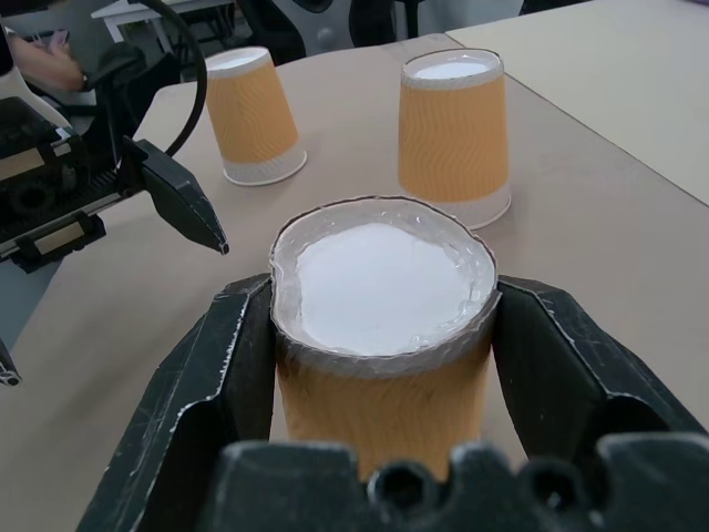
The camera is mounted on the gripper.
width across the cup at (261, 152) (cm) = 6.1
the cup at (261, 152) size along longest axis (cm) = 10.4
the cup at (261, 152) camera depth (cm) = 34.5
